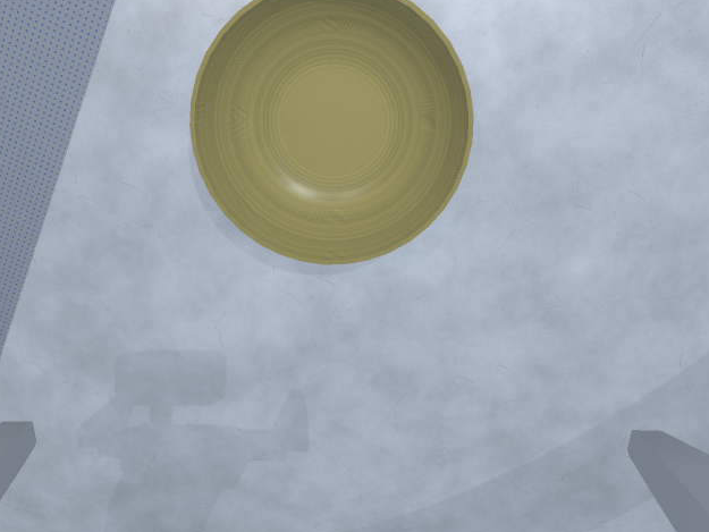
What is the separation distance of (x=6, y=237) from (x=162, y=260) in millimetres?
1068

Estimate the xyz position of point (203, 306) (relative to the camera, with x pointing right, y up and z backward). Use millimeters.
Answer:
(-123, -33, -470)

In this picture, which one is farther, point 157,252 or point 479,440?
point 479,440

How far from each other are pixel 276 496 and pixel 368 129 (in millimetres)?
347

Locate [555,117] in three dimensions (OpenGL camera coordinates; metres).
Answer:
(0.138, 0.102, -0.410)

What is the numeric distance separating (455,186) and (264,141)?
0.138 metres

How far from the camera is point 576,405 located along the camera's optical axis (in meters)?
0.498

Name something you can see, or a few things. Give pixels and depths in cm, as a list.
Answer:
- bowl (331, 124): 40.9 cm

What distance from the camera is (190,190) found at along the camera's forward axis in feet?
1.420

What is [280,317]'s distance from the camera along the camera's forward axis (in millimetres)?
472

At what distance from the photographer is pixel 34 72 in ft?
3.820

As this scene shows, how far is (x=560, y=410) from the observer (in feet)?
1.642

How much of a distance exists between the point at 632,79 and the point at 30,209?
1.264 meters

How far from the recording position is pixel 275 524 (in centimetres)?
55.6

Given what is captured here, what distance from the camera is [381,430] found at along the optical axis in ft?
1.680

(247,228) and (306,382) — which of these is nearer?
(247,228)

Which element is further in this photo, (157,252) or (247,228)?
(157,252)

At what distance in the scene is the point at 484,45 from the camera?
0.393m
